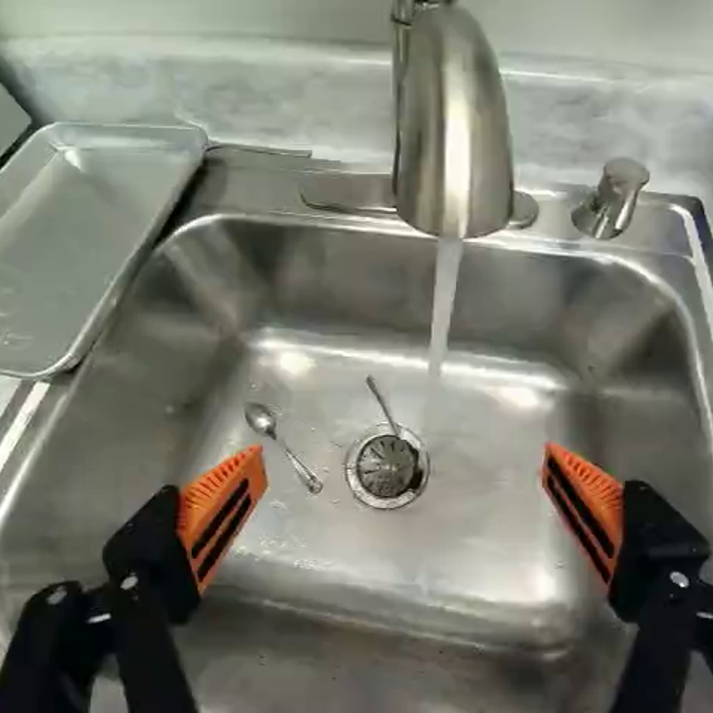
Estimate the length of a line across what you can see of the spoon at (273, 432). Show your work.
Real size ≈ 15.8 cm
Opposite edges: (246, 403), (323, 486)
Size in pixels = √((323 - 246)² + (486 - 403)²) = 113 px
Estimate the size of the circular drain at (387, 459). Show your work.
Real size ≈ 11.0 cm
Opposite edges: (387, 425), (387, 508)
Size in pixels = 508 - 425 = 83 px
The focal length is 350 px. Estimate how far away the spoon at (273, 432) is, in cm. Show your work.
Distance = focal length × real size / size in pixels = 350 × 15.8 / 113 = 48.9 cm
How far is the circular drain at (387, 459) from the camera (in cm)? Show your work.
Distance = focal length × real size / size in pixels = 350 × 11.0 / 83 = 46.4 cm
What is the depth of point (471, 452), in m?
0.478
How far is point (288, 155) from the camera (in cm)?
41.7
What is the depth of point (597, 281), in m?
0.362
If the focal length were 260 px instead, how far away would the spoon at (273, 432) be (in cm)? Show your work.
Distance = focal length × real size / size in pixels = 260 × 15.8 / 113 = 36.4 cm
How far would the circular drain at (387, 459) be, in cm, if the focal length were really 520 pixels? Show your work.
Distance = focal length × real size / size in pixels = 520 × 11.0 / 83 = 68.9 cm
